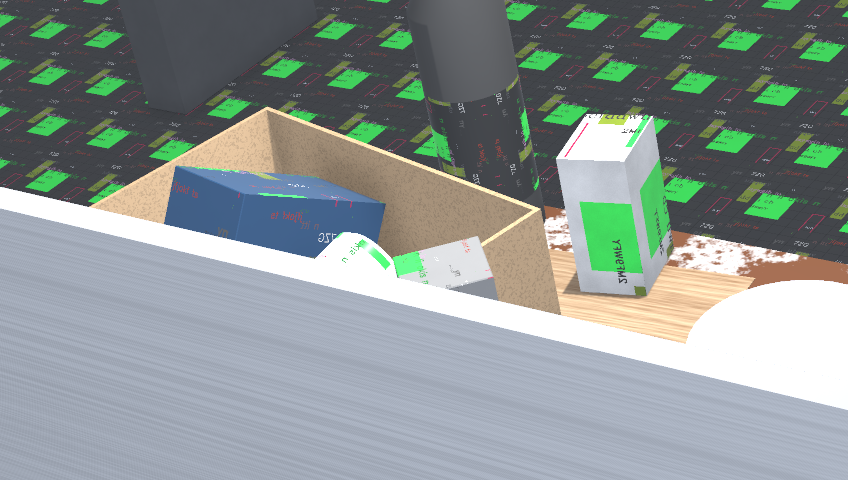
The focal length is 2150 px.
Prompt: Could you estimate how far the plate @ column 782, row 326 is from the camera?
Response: 5.9 feet.

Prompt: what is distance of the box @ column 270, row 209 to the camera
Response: 6.2 feet.

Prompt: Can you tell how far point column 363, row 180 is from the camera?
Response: 6.5 feet.

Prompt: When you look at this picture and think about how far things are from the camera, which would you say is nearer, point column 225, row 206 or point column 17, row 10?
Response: Point column 225, row 206.

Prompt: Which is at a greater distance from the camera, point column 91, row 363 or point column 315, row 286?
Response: Point column 91, row 363.

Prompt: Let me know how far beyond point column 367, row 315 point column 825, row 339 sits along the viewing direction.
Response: 2.0 feet.

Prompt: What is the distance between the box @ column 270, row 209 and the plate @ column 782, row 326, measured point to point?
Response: 1.5 feet.

